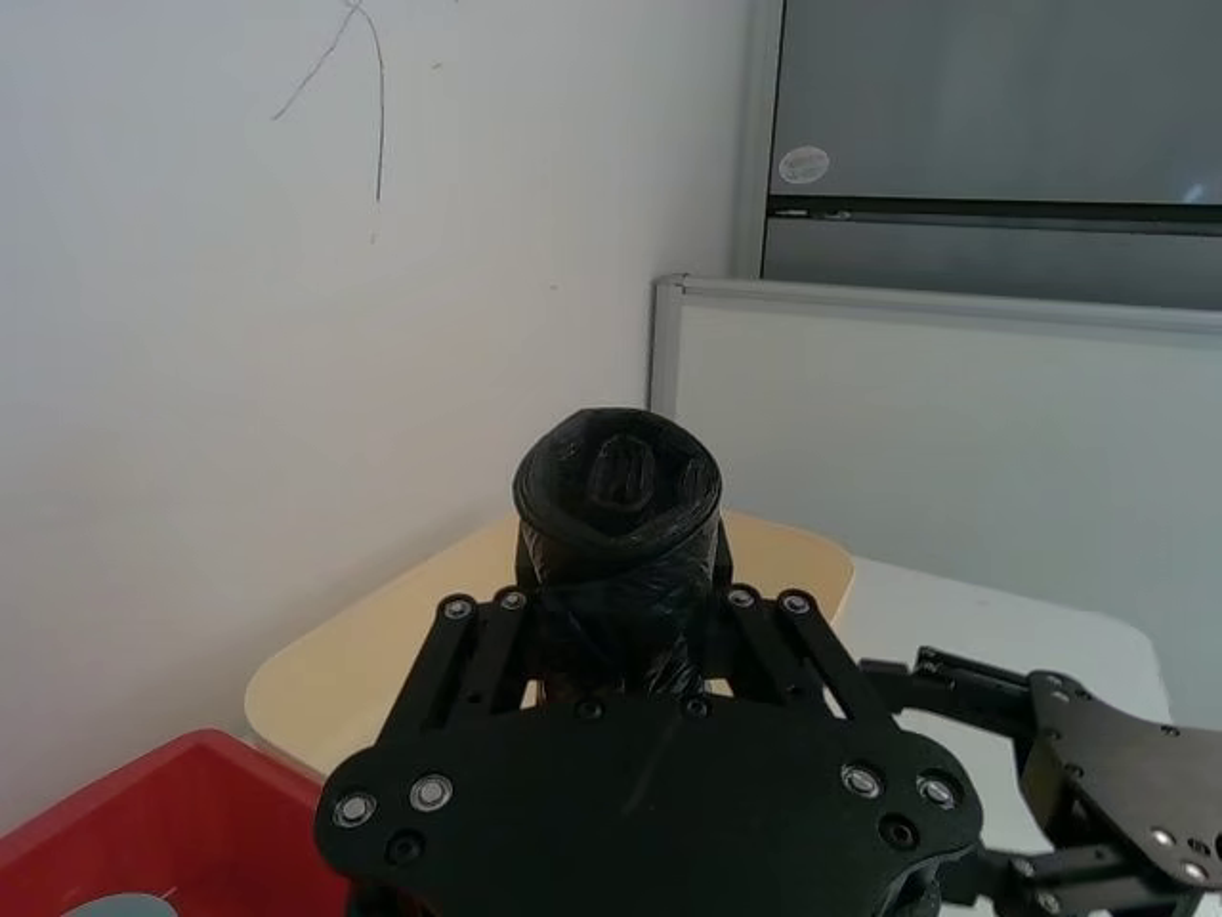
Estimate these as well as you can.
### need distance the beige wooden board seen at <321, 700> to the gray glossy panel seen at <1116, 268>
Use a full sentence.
Going straight from the beige wooden board seen at <321, 700> to the gray glossy panel seen at <1116, 268> covers 87.5 cm.

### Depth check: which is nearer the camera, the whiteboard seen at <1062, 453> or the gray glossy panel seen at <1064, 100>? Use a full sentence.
Between the whiteboard seen at <1062, 453> and the gray glossy panel seen at <1064, 100>, the one more in the foreground is the whiteboard.

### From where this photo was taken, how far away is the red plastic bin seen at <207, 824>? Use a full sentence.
The distance between the lens and the red plastic bin seen at <207, 824> is 34.6 cm.

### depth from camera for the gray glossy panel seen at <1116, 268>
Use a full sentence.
From the lens, the gray glossy panel seen at <1116, 268> is about 80.4 cm away.

